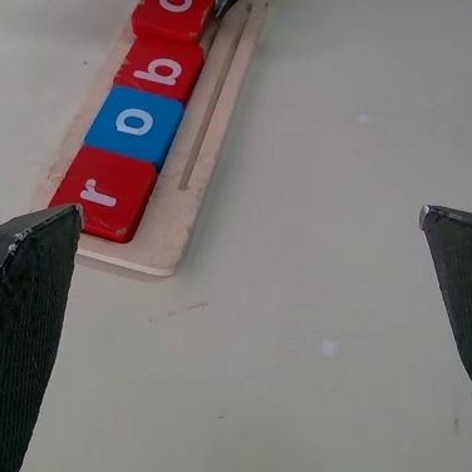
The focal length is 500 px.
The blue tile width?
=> Approx. 30 mm.
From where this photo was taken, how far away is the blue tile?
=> Approx. 189 mm.
